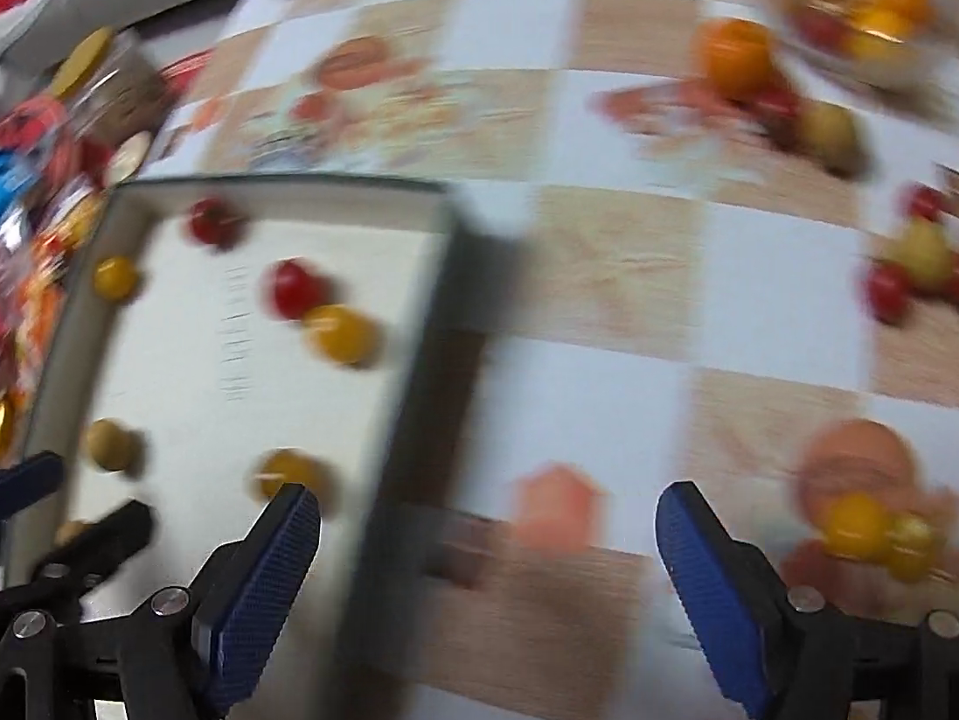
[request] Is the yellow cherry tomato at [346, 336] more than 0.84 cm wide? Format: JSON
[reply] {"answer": true}
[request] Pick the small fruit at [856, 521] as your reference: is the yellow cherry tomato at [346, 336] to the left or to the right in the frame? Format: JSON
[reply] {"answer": "left"}
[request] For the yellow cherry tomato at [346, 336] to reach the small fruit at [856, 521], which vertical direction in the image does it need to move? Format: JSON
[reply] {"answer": "down"}
